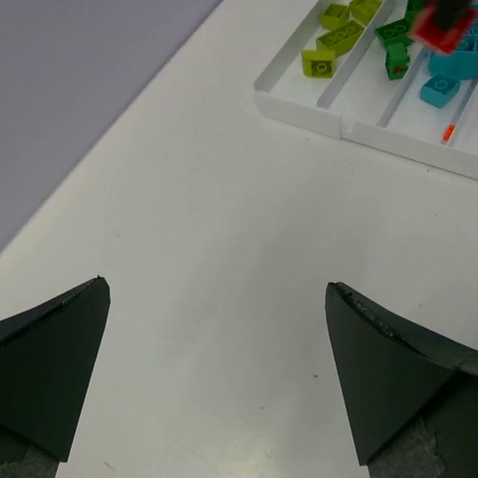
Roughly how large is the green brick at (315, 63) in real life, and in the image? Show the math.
True size ≈ 4.3 cm
Endpoints: (303, 63), (335, 63)
Size in pixels = 335 - 303 = 32 px
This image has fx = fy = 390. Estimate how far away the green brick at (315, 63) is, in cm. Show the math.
Depth = focal length · true size / size in pixels = 390 · 4.3 / 32 = 52.4 cm
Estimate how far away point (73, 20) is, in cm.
49.7
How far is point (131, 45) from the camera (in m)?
0.584
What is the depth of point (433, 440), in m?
0.073
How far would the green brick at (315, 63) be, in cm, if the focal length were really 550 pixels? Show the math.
Depth = focal length · true size / size in pixels = 550 · 4.3 / 32 = 73.9 cm
